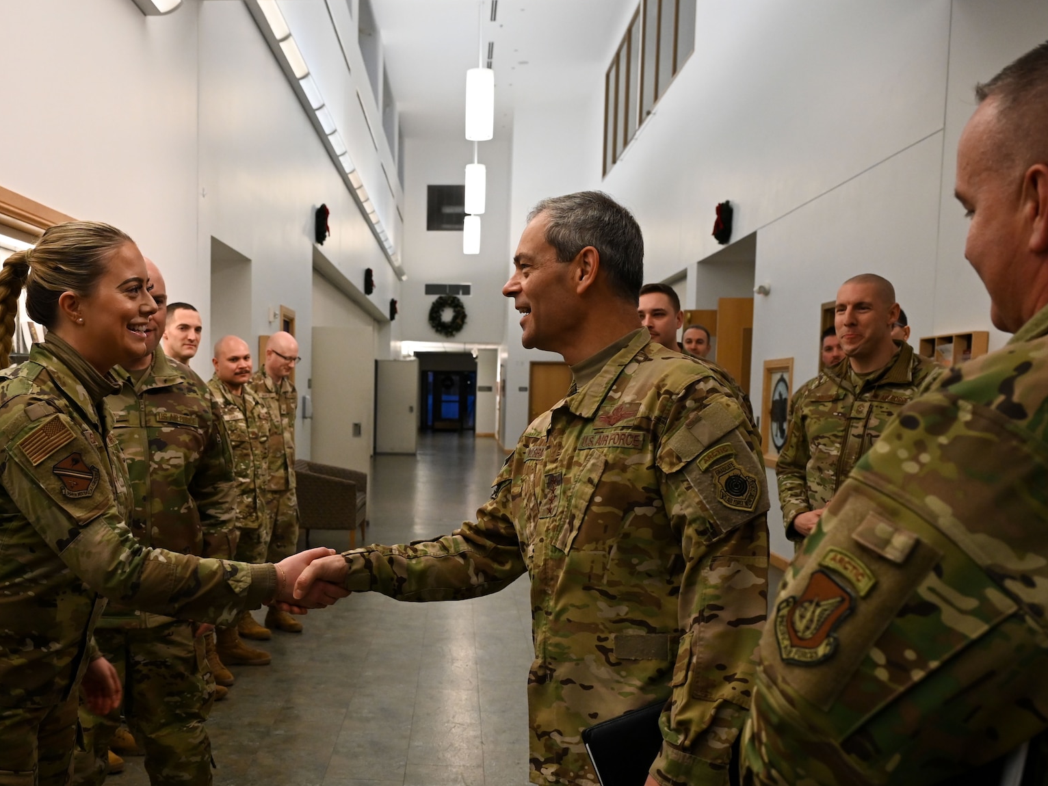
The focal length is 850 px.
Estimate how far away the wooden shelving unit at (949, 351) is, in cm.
419.9
